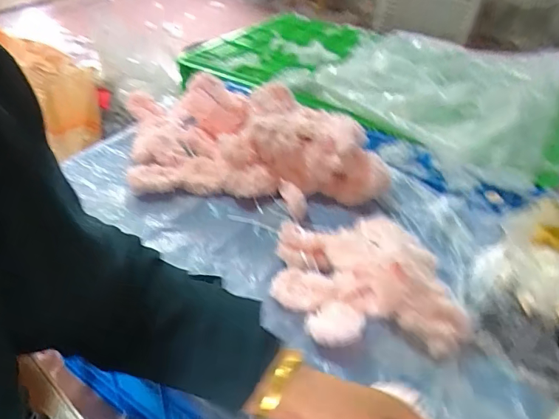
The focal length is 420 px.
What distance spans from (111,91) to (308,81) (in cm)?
50.7

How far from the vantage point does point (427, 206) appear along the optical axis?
0.784 m

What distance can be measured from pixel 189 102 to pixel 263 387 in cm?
62.0

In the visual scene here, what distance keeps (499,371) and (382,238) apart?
21.2 centimetres

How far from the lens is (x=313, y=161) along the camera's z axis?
0.745 m

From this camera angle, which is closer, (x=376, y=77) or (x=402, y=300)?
(x=402, y=300)

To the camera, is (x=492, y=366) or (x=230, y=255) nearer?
(x=492, y=366)

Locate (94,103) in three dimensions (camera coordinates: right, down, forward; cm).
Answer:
(-46.0, -26.4, 102.1)

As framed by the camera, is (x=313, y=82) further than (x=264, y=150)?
Yes

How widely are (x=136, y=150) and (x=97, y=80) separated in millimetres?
421

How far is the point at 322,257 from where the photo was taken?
2.065 ft

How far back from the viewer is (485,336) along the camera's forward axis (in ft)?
1.875

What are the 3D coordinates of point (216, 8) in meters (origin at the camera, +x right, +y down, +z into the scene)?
(-0.386, -1.228, 2.558)

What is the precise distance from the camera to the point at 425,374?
533 millimetres

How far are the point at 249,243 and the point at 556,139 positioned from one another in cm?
72.2

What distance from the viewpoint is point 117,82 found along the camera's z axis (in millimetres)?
1025

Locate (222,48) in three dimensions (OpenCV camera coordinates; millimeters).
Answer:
(-167, -470, 1221)

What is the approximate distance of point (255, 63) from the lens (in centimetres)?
117.7

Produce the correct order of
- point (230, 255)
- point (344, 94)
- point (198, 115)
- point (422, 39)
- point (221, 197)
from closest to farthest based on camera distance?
point (230, 255) → point (221, 197) → point (198, 115) → point (344, 94) → point (422, 39)

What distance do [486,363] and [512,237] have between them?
0.163 meters

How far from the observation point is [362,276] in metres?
0.589

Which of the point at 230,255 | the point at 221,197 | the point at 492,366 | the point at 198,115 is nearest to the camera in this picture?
the point at 492,366

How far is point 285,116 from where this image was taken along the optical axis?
0.761 m
